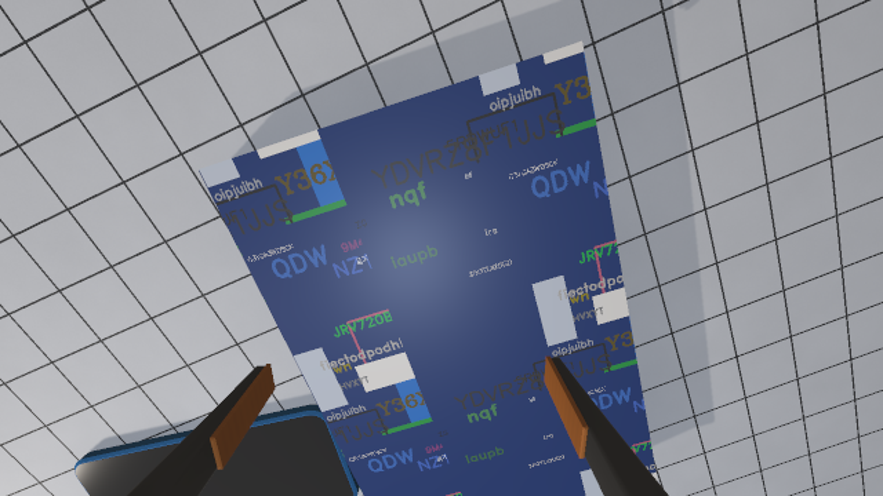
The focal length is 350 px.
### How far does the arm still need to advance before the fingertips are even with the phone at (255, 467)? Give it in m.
Approx. 0.067 metres.

